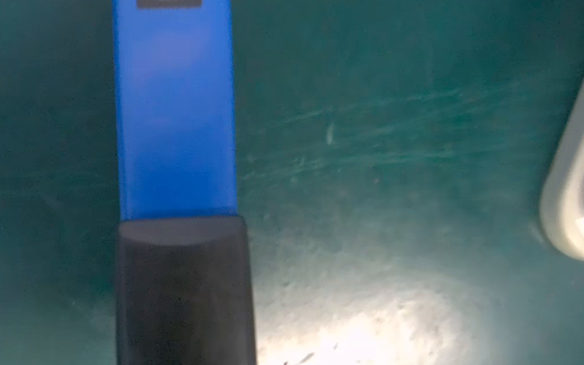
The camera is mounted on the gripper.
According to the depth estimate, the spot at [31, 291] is 111 millimetres from the camera.
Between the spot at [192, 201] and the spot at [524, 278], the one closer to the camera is the spot at [192, 201].
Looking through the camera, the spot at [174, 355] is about 70 millimetres away.
